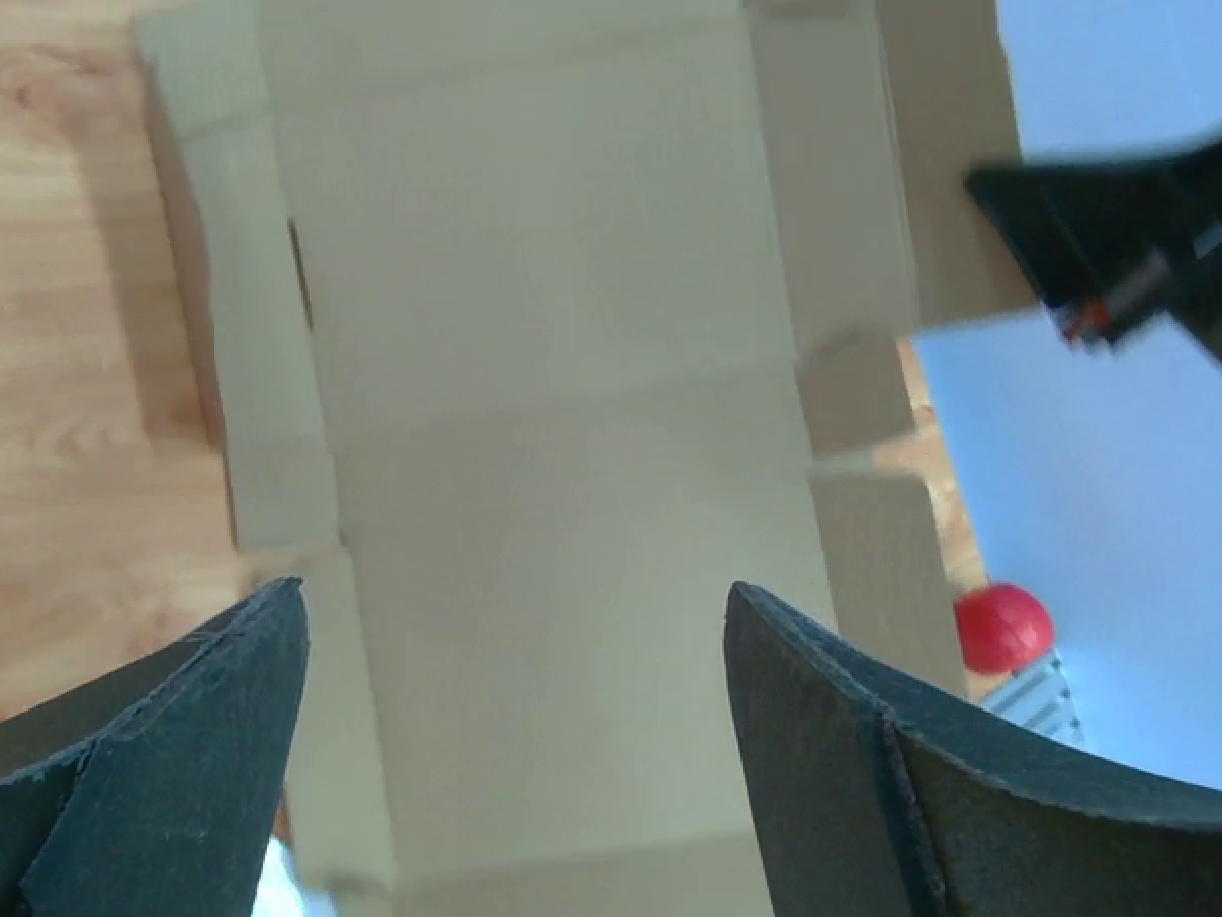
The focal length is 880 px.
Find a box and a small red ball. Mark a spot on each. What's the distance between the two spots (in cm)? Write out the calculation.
Box: at (573, 231), depth: about 45.6 cm
Small red ball: at (1002, 618), depth: about 70.5 cm
Offset in the image plane: about 43.4 cm
Depth offset = 70.5 - 45.6 = 24.9 cm
Total distance = sqrt(offset in the image plane^2 + depth offset^2) = sqrt(43.4^2 + 24.9^2) = 50.0 cm
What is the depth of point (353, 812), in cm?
44.5
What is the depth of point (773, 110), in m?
0.440
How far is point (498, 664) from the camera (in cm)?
45.9
